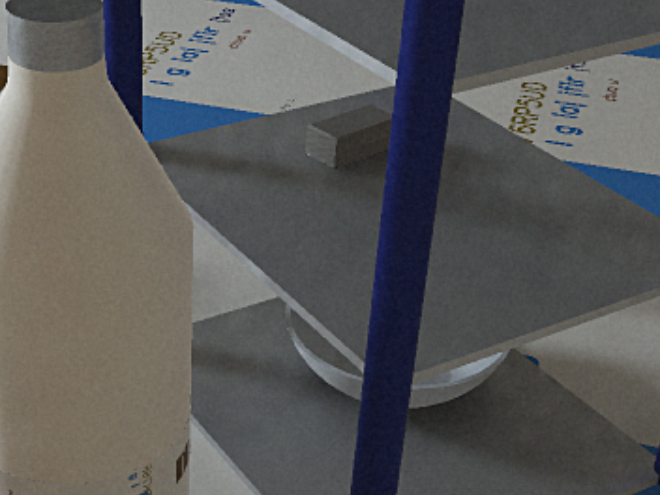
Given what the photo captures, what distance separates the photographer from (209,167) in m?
0.674

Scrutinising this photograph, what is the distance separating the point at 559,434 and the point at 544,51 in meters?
0.288

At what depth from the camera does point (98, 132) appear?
0.389 meters

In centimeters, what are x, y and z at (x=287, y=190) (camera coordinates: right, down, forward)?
(-2.2, -3.0, 65.8)

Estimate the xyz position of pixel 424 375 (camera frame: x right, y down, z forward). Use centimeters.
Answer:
(3.9, 5.4, 53.4)

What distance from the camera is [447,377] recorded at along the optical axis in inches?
29.21

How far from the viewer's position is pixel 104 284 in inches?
15.36

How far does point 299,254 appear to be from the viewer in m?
0.604

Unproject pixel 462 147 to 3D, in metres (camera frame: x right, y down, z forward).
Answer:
(0.072, -0.055, 0.715)

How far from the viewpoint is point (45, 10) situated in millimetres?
379

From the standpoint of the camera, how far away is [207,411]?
704 mm

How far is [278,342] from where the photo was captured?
2.516 ft

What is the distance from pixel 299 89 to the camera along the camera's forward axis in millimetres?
1104
